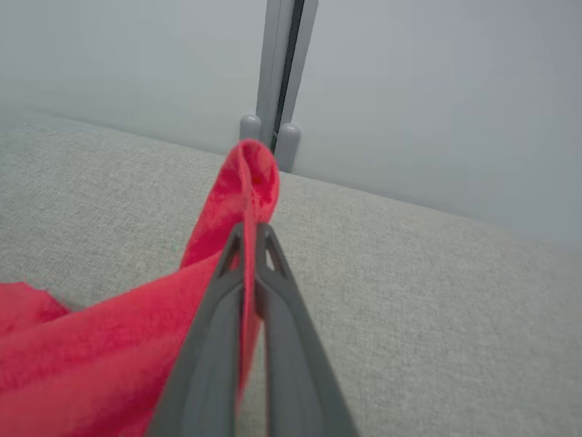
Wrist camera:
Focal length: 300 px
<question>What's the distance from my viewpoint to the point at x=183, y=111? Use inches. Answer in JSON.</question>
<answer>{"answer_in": 20.6}</answer>
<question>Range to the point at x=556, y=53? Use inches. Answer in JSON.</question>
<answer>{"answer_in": 14.6}</answer>
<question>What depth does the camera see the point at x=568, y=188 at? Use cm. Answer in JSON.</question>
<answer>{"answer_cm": 50.5}</answer>
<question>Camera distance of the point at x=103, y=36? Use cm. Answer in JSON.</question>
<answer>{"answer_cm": 43.9}</answer>
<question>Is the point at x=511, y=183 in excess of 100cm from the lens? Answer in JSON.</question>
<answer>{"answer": false}</answer>
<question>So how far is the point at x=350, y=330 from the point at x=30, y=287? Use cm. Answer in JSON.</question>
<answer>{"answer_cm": 17.7}</answer>
